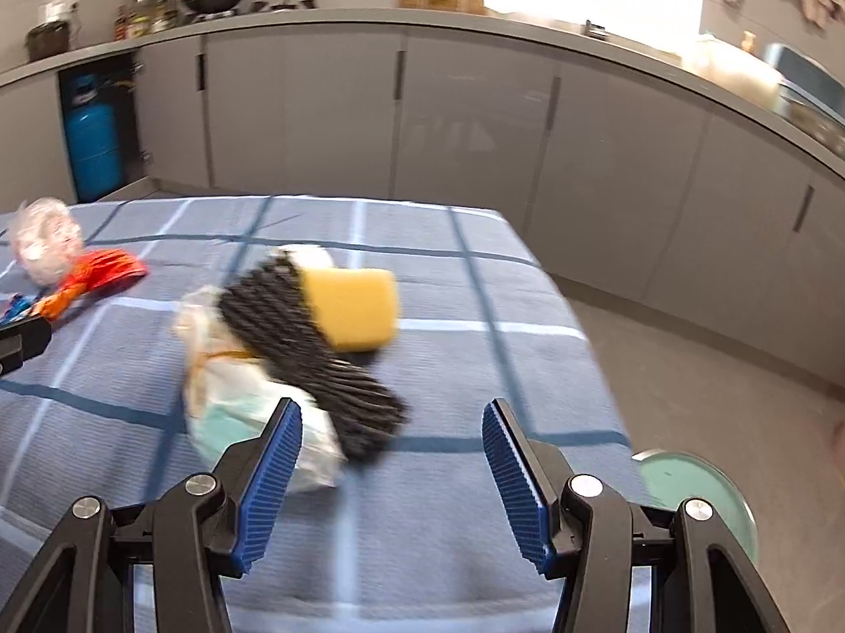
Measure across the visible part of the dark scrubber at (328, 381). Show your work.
Physical size ≈ 12.3 cm
Edge pixels: (244, 274), (382, 449)
Size in pixels = √((382 - 244)² + (449 - 274)²) = 223 px
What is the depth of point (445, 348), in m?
0.285
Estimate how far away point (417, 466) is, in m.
0.209
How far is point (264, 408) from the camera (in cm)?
17.0
